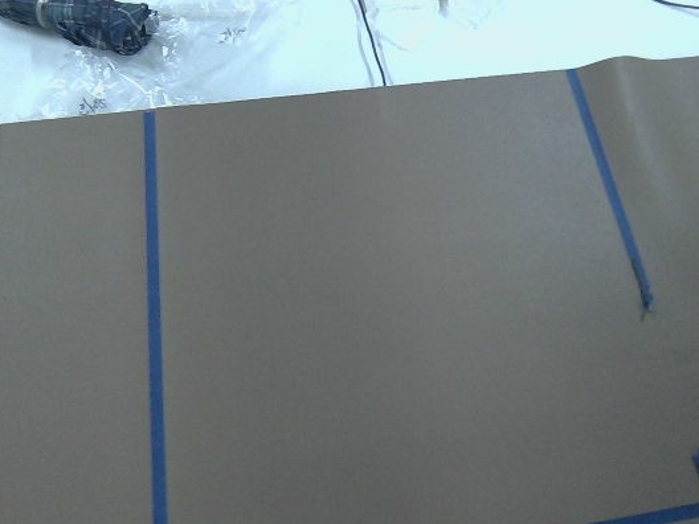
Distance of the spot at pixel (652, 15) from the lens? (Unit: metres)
Seen from the camera, the spot at pixel (652, 15) lies at a depth of 0.813 metres.
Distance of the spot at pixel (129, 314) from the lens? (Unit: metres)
Seen from the camera, the spot at pixel (129, 314) lies at a depth of 0.479 metres.
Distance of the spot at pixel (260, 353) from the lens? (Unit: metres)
Seen from the camera, the spot at pixel (260, 353) lies at a depth of 0.477 metres.
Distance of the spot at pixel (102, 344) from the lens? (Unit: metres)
Seen from the camera, the spot at pixel (102, 344) lies at a depth of 0.468 metres.
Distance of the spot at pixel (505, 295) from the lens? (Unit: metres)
Seen from the camera, the spot at pixel (505, 295) lies at a depth of 0.518 metres.
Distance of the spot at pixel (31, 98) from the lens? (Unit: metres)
Seen from the camera, the spot at pixel (31, 98) lies at a depth of 0.663 metres.
